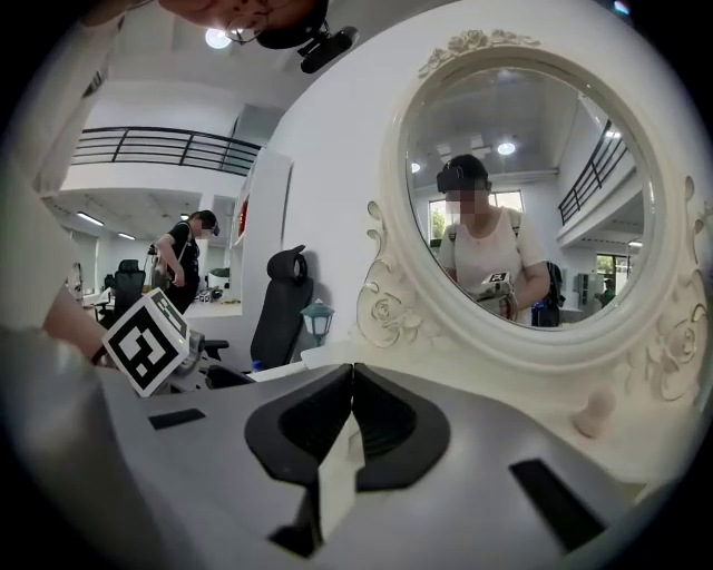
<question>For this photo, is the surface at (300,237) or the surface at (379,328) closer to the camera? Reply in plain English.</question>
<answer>The closer one is the surface at (379,328).</answer>
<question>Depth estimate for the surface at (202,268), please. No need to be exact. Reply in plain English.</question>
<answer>Maybe 231 centimetres.</answer>
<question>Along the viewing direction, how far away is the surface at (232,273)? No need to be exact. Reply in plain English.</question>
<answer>Around 149 centimetres.</answer>
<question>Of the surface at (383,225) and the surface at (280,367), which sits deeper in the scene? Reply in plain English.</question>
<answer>The surface at (280,367) is deeper.</answer>
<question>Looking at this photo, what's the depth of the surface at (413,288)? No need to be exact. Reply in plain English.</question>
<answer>Estimated at 28 centimetres.</answer>
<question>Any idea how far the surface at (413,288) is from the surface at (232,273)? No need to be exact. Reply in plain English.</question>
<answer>It comes to 184 centimetres.</answer>
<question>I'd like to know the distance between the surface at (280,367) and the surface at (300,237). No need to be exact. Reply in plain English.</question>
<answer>About 67 centimetres.</answer>
